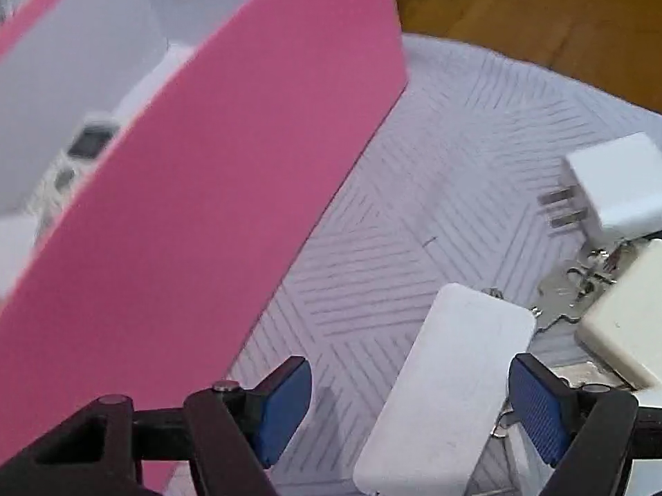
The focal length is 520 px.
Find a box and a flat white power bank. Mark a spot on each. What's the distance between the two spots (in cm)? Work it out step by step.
Box: pixel (222, 159), depth ≈ 16.2 cm
Flat white power bank: pixel (450, 401), depth ≈ 18.5 cm
Gap in the image plane ≈ 11.6 cm
Depth gap = 18.5 - 16.2 = 2.3 cm
Straight-line distance = √(gap in the image plane² + depth gap²) = √(11.6² + 2.3²) = 11.8 cm
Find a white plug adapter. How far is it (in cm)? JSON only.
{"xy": [623, 187], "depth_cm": 18.9}
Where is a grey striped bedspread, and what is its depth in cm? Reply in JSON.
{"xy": [471, 159], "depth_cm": 23.6}
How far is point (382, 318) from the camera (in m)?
0.20
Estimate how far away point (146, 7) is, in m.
0.30
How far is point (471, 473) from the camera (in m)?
0.17
